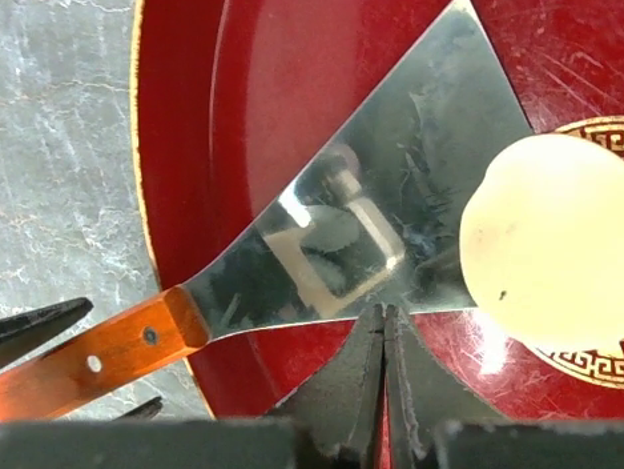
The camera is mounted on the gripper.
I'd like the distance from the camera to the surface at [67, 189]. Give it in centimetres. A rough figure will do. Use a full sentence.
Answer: From the lens, the surface at [67, 189] is about 29 cm away.
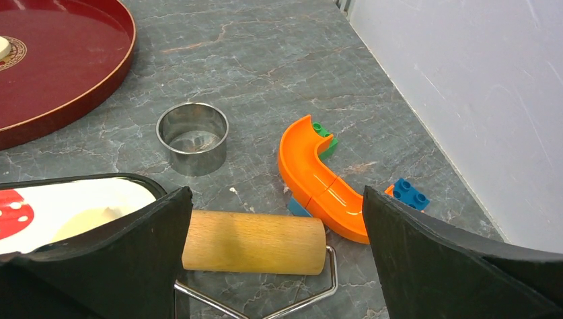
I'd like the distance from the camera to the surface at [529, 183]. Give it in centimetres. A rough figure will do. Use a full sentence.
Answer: From the lens, the surface at [529, 183] is about 27 cm away.
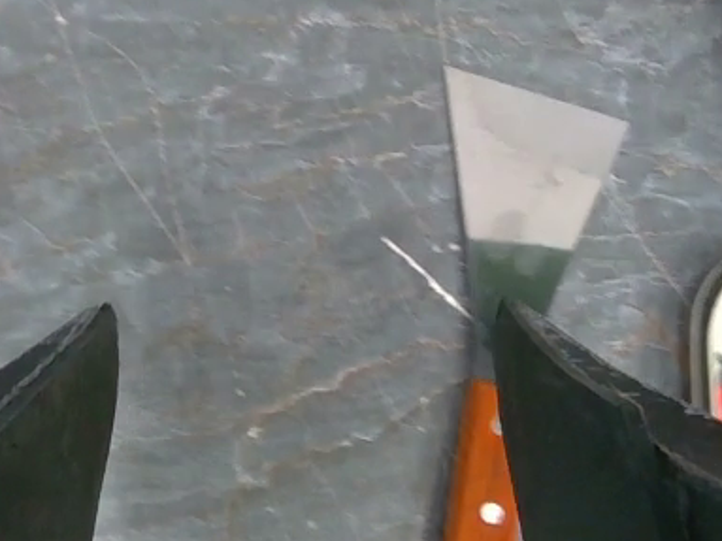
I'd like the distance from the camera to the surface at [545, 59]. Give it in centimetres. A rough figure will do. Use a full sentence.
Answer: From the lens, the surface at [545, 59] is about 35 cm away.
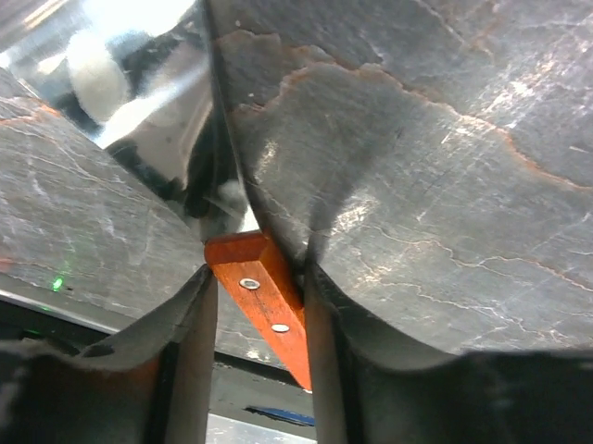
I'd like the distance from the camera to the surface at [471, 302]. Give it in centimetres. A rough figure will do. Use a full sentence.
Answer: From the lens, the surface at [471, 302] is about 16 cm away.
